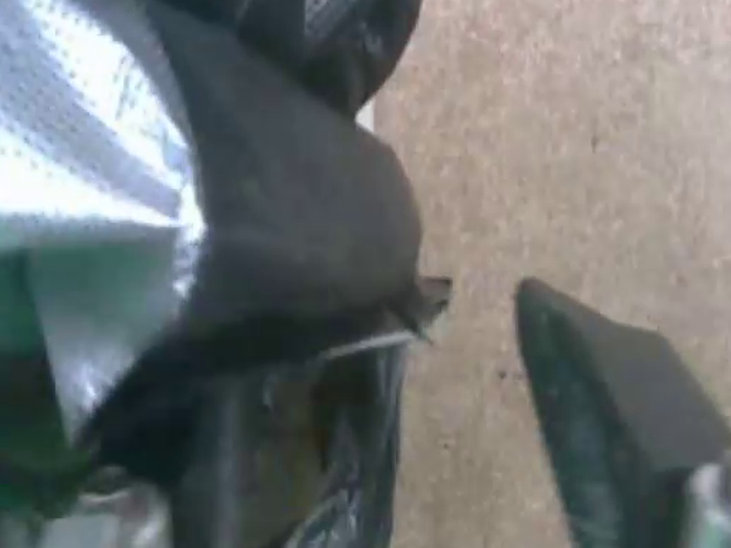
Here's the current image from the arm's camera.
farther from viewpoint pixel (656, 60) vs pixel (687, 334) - pixel (656, 60)
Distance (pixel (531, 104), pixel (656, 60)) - 8.2 cm
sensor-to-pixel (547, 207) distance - 41.6 cm
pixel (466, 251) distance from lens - 41.0 cm
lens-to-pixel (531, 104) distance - 44.7 cm
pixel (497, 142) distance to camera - 43.8 cm
